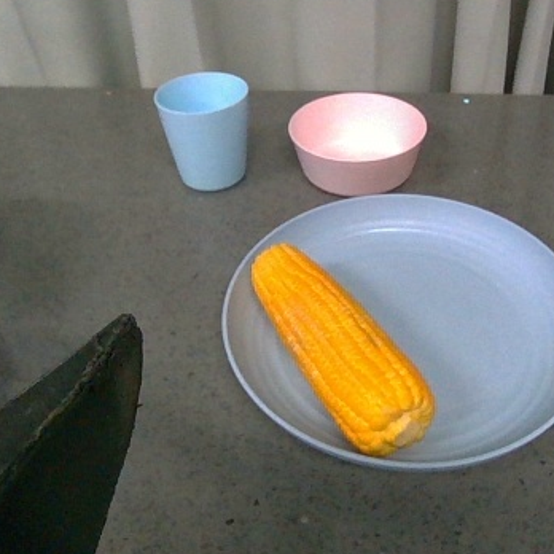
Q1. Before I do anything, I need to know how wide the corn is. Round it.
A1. 5 centimetres

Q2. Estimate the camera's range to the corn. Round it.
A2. 34 centimetres

